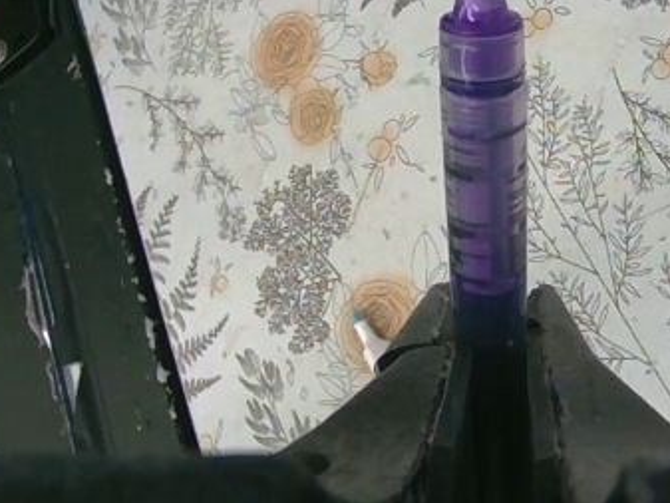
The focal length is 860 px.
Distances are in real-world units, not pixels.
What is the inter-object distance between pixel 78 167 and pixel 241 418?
17.7cm

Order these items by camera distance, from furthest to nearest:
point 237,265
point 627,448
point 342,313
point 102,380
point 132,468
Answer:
point 102,380
point 237,265
point 342,313
point 627,448
point 132,468

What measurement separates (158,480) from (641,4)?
1.086ft

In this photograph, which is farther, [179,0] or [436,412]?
[179,0]

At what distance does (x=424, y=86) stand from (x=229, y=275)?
0.129 m

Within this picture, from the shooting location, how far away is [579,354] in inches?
4.19

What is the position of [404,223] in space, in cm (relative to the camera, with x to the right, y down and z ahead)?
(3.1, -1.2, 37.1)

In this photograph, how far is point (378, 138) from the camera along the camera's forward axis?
0.386 metres

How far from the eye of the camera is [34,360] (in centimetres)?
48.4

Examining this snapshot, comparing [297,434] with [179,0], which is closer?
[297,434]

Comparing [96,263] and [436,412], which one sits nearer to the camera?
[436,412]

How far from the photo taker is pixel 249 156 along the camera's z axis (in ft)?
1.405

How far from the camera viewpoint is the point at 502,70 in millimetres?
90

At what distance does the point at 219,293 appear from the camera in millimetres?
425

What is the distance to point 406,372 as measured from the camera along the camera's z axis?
4.07 inches

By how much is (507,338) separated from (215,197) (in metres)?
0.337

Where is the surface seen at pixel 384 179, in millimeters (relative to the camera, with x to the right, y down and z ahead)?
(23, -32, 381)

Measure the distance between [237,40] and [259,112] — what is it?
0.044 meters

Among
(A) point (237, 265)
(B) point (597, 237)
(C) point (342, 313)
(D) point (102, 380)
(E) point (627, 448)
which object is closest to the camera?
(E) point (627, 448)

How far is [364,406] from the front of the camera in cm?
9.4

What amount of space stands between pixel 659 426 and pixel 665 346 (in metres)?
0.232

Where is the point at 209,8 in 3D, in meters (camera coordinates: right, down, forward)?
(-0.063, -0.127, 0.461)

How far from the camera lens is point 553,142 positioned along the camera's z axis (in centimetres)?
33.6
